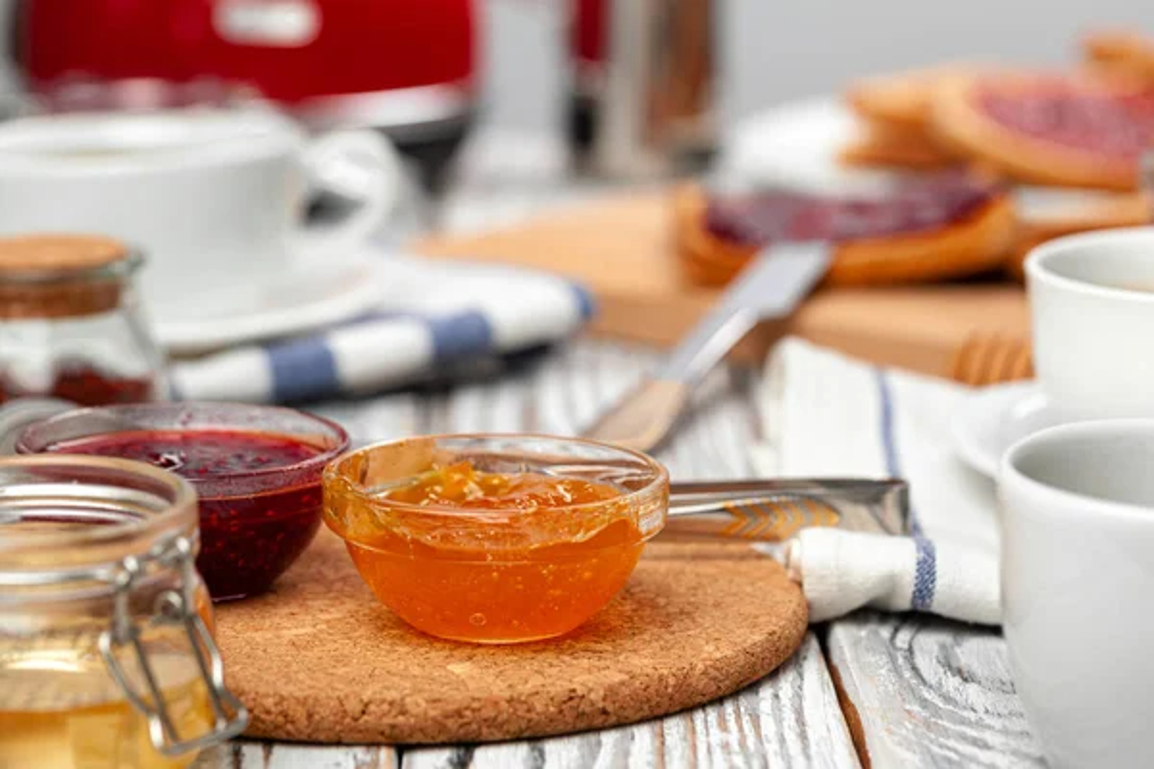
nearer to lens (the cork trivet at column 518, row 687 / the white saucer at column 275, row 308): cork trivet
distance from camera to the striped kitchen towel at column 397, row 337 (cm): 102.4
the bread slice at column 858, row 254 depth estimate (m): 1.108
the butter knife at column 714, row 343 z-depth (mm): 1004
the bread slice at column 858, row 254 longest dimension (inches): 5.0
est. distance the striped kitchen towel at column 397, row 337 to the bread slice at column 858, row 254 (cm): 19.6
